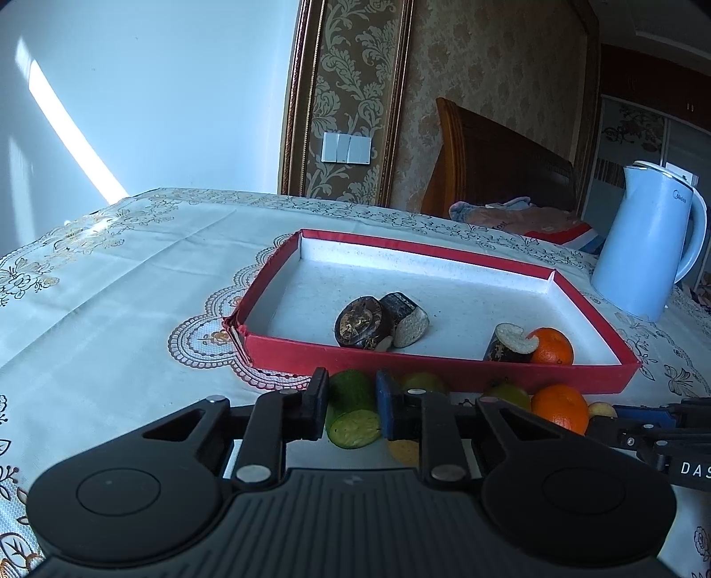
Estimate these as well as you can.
Relative to the camera, the spot at 305,410 sits at a depth of 10.2 cm.
The 3D distance between the spot at 613,274 and the spot at 523,117 comes to 161.1 cm.
The distance separating the spot at 134,395 and the spot at 128,356 is roughly 4.0 cm.
From the lens, the spot at 128,356 is about 19.3 cm away.
The distance from the camera to the spot at 454,42 is 102.7 cm.
